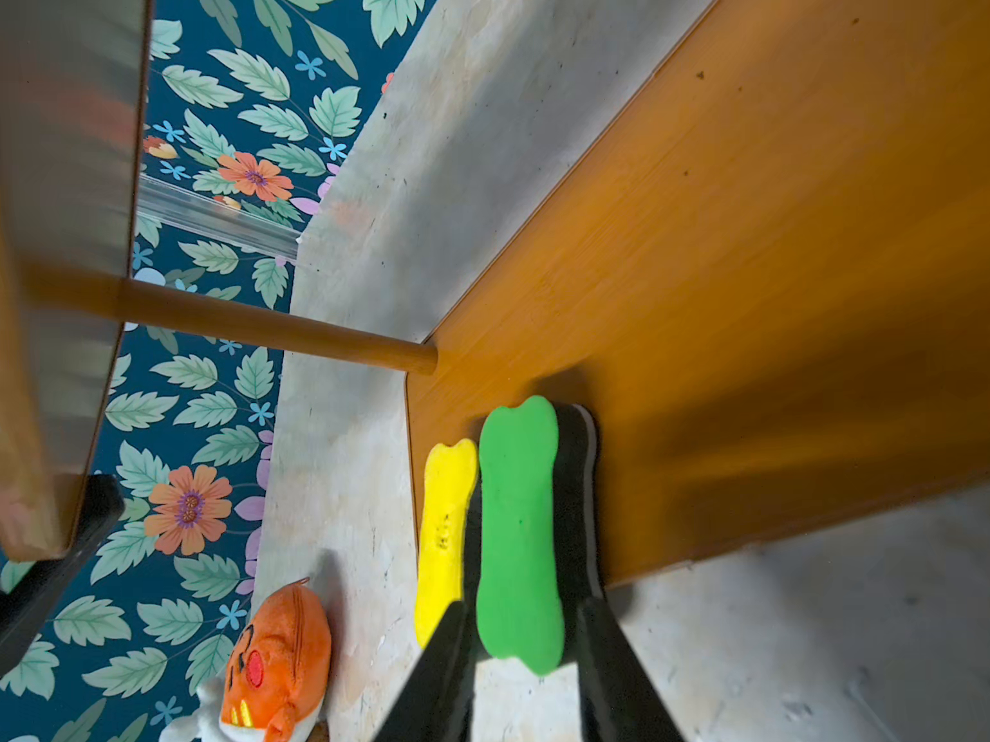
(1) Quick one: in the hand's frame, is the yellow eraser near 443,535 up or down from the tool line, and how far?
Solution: down: 0.033m
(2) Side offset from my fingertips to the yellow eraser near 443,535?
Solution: left: 0.026m
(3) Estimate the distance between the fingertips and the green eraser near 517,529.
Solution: 0.036m
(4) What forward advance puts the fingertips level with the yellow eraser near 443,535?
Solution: 0.056m
